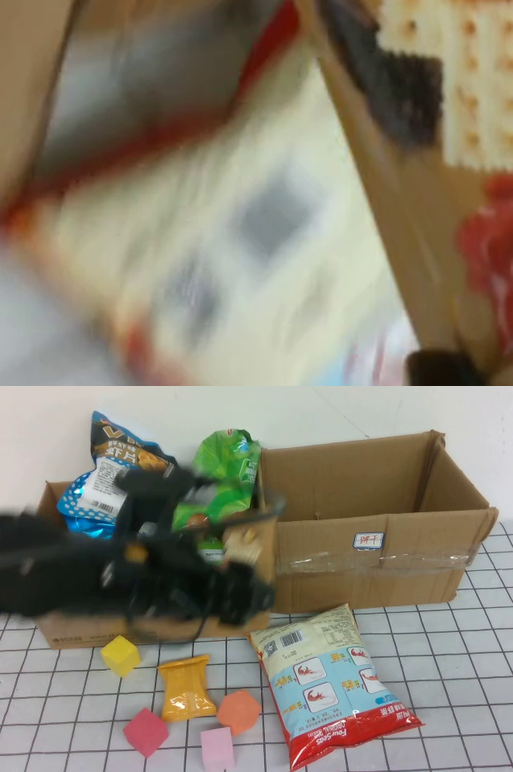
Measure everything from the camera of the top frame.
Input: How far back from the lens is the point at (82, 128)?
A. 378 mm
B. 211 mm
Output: A
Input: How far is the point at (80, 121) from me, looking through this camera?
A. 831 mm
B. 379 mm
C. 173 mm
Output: B
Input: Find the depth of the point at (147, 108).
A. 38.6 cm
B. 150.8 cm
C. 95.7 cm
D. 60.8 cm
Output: A
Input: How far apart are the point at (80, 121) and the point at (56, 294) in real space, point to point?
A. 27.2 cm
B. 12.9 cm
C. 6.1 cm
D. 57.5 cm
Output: C
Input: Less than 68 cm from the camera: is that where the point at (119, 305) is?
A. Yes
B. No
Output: A
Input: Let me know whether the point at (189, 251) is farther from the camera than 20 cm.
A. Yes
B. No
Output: A
